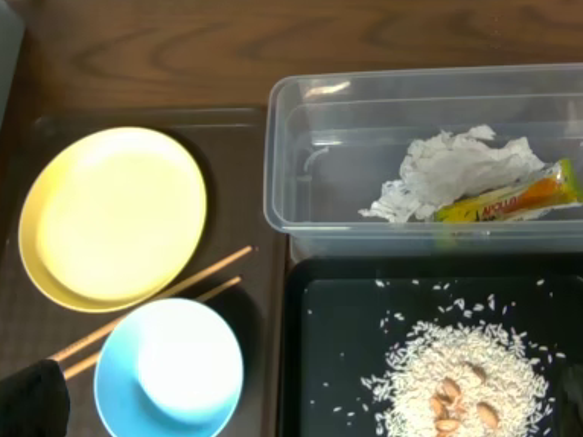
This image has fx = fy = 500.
The point at (x=309, y=116) is less than 0.23 metres from camera, true? Return a boolean.
False
Measure the point at (x=309, y=116) to the point at (x=503, y=308), straight line.
0.235 metres
Along the viewing direction, how far away is the point at (x=522, y=86)?
0.395 metres
